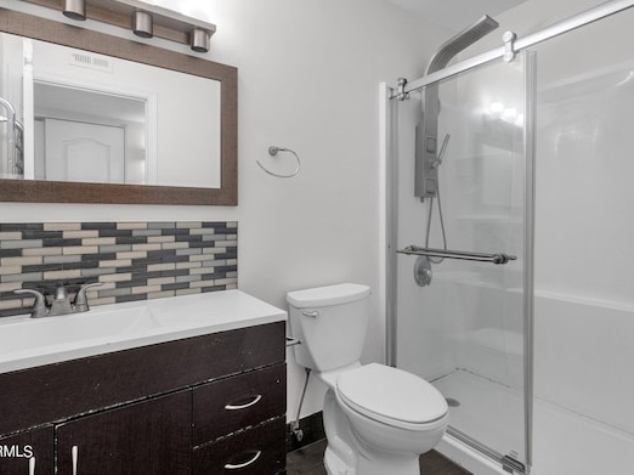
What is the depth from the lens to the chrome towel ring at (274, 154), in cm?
185.6
